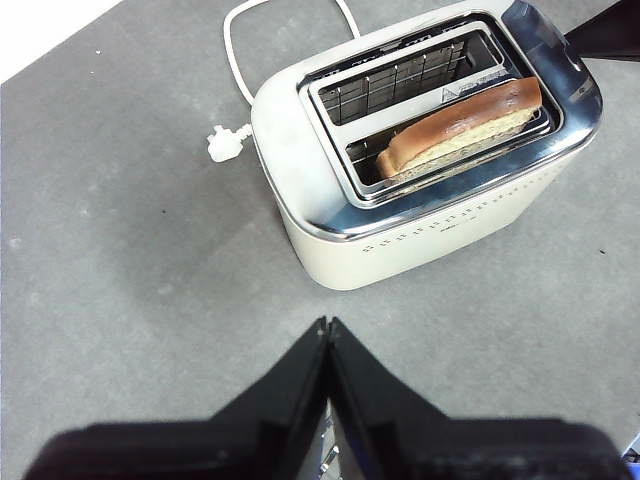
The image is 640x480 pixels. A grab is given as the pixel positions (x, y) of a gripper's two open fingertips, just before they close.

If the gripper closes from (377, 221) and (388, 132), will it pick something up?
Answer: No

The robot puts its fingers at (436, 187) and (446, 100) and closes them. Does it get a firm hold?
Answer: Yes

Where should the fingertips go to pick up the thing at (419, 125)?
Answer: [[445, 100], [469, 173]]

